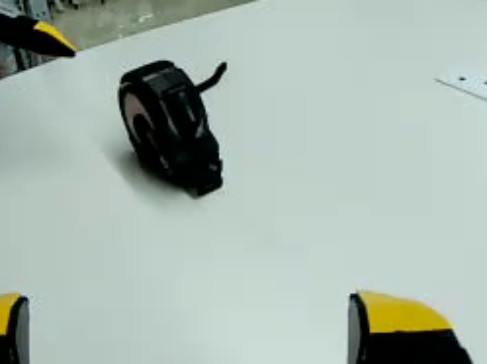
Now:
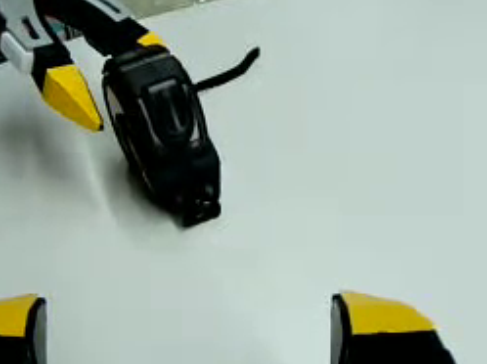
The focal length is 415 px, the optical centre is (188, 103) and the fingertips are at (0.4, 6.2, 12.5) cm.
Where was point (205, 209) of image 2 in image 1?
[212, 181]
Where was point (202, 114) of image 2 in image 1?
[204, 109]
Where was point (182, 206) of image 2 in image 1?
[195, 181]
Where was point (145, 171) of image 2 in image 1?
[163, 156]
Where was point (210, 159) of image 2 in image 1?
[211, 143]
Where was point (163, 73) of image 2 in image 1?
[175, 81]
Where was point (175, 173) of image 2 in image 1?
[187, 155]
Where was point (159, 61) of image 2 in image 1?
[171, 72]
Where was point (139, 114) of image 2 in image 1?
[160, 112]
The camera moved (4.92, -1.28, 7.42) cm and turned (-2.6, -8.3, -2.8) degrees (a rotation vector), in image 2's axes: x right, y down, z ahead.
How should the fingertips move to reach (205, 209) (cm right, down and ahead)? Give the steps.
Match in image 1: (212, 181)
Lens distortion: small
With the camera's turn undone = (212, 181) rotated by (2.6, 8.3, 2.8) degrees = (269, 165)
Shift in x = 269 − 205 = 64 px
Pixels from centre = 269 − 188 = 81 px
Depth = (focal length × move right − pixels from centre × move ahead) / shift = (415 × 4.92 − 81 × 7.42) / 64 = (2041.8 − 601.02) / 64 = 1440.78 / 64 = 22.5 cm
Right of the camera ≈ 0.9 cm
Down from the camera ≈ 5.9 cm
Offset = (right, down, depth) − fingertips = (0.9, 5.9, 22.5) − (0.4, 6.2, 12.5) = (0.5, -0.3, 10.0) cm
Would the fingertips close on that exact spot? no
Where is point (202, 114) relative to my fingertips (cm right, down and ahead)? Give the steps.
Match in image 1: (204, 109)
Lens distortion: small
With the camera's turn undone = (204, 109) rotated by (2.6, 8.3, 2.8) degrees = (265, 92)
Shift in x = 265 − 202 = 63 px
Pixels from centre = 265 − 188 = 77 px
Depth = (focal length × move right − pixels from centre × move ahead) / shift = (415 × 4.92 − 77 × 7.42) / 63 = (2041.8 − 571.34) / 63 = 1470.46 / 63 = 23.3 cm
Right of the camera = (x − centre x) × depth / focal length = (202 − 188) × 23.3 / 415 = 0.8 cm
Down from the camera = (y − centre y) × depth / focal length = (114 − 103) × 23.3 / 415 = 0.6 cm
Offset = (right, down, depth) − fingertips = (0.8, 0.6, 23.3) − (0.4, 6.2, 12.5) = (0.4, -5.6, 10.8) cm
Would the fingertips close on that exact spot? no
